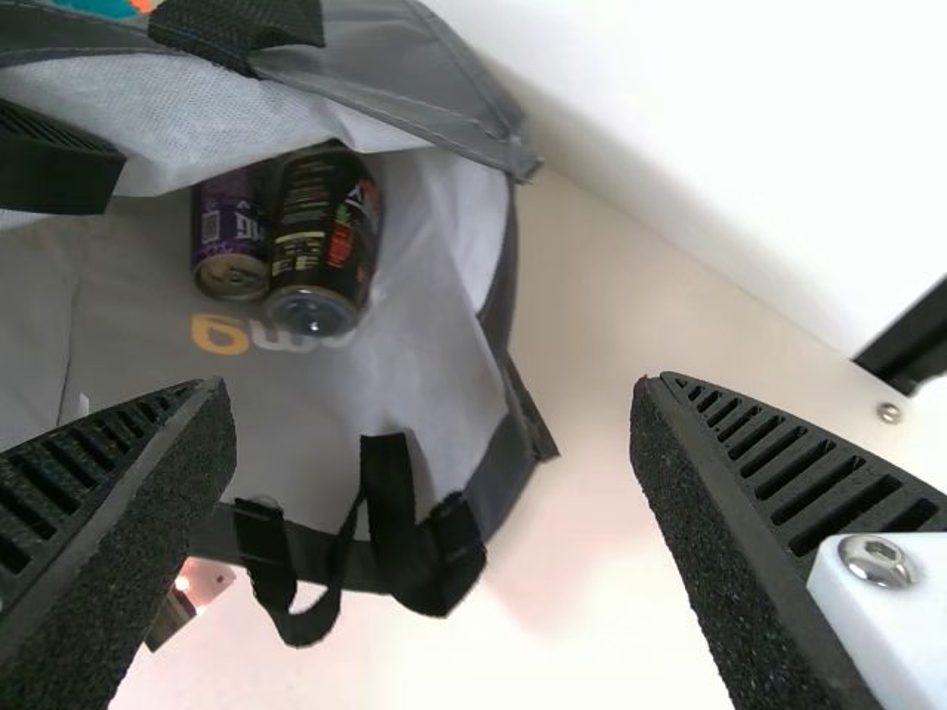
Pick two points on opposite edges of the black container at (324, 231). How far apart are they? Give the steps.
Real span ≈ 7.3 cm
Edges: (269, 235), (378, 245)
Span in the image = √((378 - 269)² + (245 - 235)²) = 109 px
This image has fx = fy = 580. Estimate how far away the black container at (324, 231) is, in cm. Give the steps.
Distance from the camera = focal length · real span / span in the image = 580 · 7.3 / 109 = 38.8 cm
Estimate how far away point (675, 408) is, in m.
0.100
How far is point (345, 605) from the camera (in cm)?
33.3
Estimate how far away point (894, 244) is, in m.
0.314
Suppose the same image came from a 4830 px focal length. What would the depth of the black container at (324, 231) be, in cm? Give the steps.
Distance from the camera = focal length · real span / span in the image = 4830 · 7.3 / 109 = 323.5 cm
